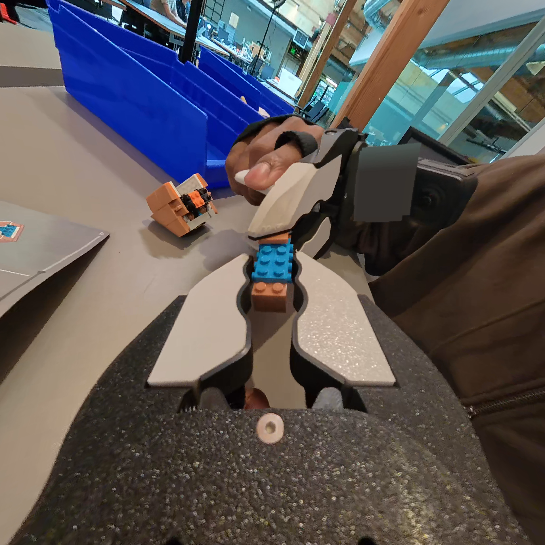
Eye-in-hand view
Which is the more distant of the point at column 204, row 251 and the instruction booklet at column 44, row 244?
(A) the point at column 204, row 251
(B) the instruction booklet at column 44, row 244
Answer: (A)
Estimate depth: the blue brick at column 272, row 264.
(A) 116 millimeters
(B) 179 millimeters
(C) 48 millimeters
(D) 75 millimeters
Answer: (A)
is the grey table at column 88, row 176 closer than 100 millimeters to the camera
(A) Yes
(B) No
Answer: (B)
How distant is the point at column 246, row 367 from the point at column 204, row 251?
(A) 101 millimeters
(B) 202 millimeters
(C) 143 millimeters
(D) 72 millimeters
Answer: (B)
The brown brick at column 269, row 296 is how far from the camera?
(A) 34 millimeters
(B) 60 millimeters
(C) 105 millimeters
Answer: (C)
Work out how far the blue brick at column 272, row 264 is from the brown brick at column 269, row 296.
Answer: 19 millimeters.
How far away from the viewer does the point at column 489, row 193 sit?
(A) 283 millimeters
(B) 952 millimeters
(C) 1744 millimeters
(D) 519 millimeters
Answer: (A)
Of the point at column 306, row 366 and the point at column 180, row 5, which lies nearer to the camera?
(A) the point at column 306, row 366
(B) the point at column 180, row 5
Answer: (A)
